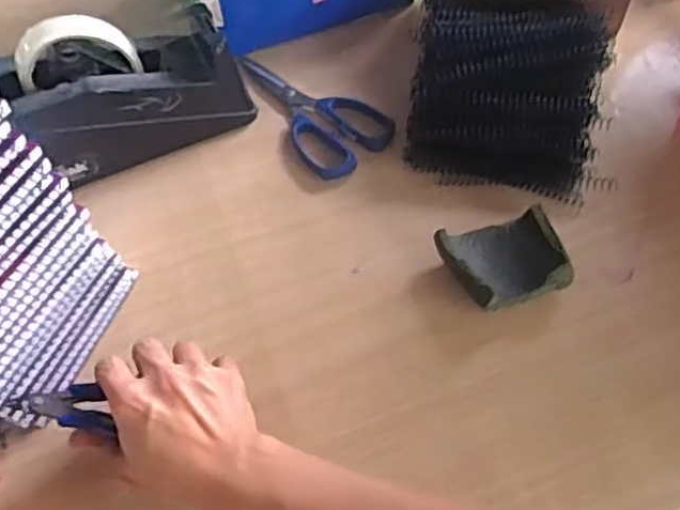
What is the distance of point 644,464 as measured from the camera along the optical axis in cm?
45.5

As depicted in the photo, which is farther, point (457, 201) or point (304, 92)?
point (304, 92)

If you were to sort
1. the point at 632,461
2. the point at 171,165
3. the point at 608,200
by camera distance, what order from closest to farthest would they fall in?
the point at 632,461 → the point at 608,200 → the point at 171,165

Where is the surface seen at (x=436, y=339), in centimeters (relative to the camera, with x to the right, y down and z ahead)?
(7.7, 6.5, 50.8)

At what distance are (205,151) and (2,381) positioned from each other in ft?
0.854

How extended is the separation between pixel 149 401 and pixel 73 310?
0.122 m

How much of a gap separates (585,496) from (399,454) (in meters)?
0.134

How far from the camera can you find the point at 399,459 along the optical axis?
46.8cm

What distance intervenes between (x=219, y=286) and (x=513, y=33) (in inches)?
13.04

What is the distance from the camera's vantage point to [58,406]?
457 mm

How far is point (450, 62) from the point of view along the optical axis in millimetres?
573

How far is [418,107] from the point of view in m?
0.587

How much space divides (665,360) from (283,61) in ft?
1.482

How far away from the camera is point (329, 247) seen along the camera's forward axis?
0.569 meters

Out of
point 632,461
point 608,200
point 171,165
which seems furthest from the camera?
point 171,165

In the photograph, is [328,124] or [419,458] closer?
[419,458]

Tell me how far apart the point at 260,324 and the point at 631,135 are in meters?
0.375

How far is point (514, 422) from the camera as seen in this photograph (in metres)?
0.475

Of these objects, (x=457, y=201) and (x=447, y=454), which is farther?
(x=457, y=201)

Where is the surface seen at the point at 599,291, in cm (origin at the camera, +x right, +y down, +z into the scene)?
(21.4, 3.0, 51.9)

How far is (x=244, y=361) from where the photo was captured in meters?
0.510

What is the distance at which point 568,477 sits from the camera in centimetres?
45.4

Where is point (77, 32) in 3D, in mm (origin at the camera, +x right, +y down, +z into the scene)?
(-197, -172, 563)
